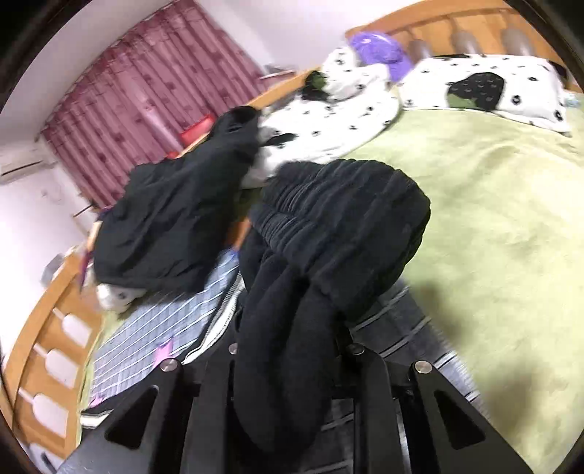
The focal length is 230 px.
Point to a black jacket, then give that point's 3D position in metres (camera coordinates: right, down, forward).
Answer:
(175,218), at (-0.249, -0.061, 0.414)

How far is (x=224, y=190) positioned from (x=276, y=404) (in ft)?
1.49

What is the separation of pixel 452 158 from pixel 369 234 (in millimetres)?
333

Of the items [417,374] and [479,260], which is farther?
[479,260]

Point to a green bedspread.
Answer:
(492, 218)

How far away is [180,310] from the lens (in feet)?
1.37

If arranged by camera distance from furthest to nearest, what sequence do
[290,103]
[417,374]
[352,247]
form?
[290,103]
[352,247]
[417,374]

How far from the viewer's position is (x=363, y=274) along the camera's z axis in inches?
3.55

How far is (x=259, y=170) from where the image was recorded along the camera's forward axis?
55.8cm

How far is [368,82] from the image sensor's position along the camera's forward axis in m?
0.59

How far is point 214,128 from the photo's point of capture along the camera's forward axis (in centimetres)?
71.8

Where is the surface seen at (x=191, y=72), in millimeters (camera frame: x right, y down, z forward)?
(-1060, -1781, 1562)

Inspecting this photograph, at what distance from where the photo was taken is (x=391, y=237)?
9.3 cm

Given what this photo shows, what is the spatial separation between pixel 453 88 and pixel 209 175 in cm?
69.3

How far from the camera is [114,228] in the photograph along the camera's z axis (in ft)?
1.58

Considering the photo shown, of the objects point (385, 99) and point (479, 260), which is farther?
point (385, 99)

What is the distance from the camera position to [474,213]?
0.20m

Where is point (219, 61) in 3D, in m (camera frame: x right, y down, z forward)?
(-0.796, -1.922, 1.619)

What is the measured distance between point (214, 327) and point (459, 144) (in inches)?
20.88
